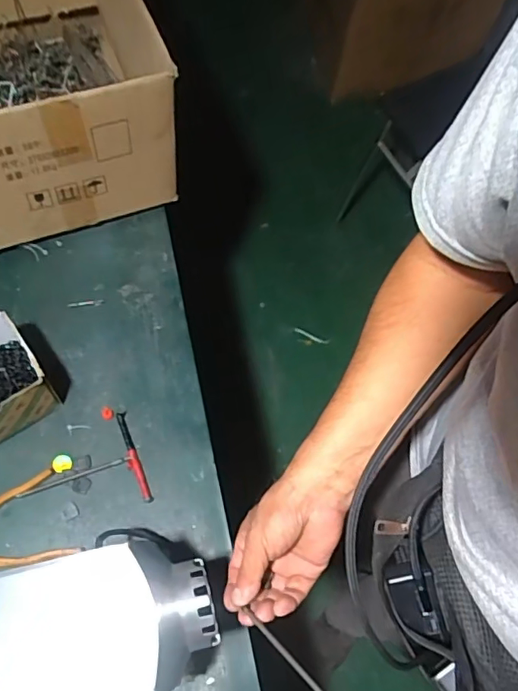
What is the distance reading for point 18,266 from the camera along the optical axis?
0.78 m

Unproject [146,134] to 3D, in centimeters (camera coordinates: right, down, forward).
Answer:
(-14.8, -26.1, 72.6)

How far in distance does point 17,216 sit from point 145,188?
18.1 centimetres

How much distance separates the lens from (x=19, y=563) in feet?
1.93

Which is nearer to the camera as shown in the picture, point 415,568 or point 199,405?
point 415,568

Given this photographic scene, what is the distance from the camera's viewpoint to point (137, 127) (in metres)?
0.71

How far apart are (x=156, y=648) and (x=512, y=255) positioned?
1.281 feet

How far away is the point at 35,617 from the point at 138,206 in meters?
0.59

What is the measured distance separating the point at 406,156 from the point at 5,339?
1.10 metres

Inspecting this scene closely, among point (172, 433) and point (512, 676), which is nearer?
point (512, 676)

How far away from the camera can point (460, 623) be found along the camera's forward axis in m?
0.35

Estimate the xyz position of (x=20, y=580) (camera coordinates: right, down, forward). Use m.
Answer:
(-0.209, 0.206, 0.416)

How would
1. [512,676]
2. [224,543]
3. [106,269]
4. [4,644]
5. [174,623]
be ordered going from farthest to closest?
[106,269]
[224,543]
[174,623]
[4,644]
[512,676]

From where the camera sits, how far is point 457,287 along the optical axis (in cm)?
42.0

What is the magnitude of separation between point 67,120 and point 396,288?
0.45 meters

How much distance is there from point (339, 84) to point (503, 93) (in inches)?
61.24

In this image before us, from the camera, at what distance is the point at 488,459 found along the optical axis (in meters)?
0.35

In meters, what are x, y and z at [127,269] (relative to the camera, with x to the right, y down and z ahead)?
(-0.197, -0.104, 0.791)

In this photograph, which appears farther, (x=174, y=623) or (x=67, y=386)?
(x=67, y=386)

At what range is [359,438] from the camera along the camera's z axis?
0.44m

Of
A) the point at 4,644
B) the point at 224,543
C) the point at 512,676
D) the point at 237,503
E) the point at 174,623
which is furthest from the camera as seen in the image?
the point at 237,503

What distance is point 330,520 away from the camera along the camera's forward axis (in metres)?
0.45

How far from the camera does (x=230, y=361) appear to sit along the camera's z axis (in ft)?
5.04
